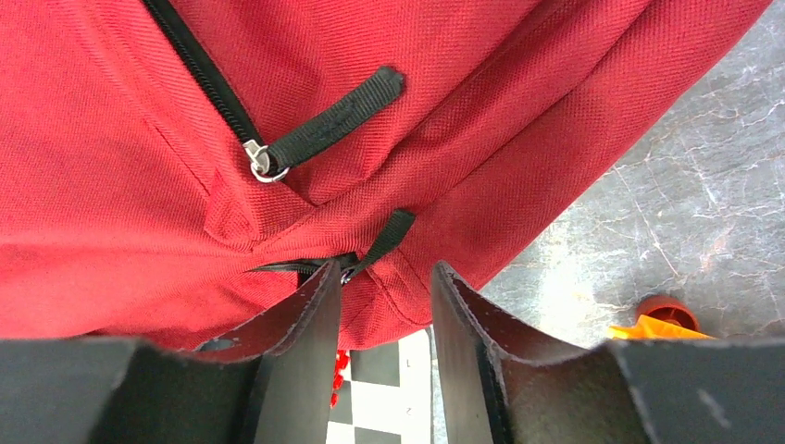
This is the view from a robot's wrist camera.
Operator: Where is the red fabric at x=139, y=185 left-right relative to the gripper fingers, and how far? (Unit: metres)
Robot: 0.106 m to the left.
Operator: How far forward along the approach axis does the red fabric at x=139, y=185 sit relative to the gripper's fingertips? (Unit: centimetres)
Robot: 3.8 cm.
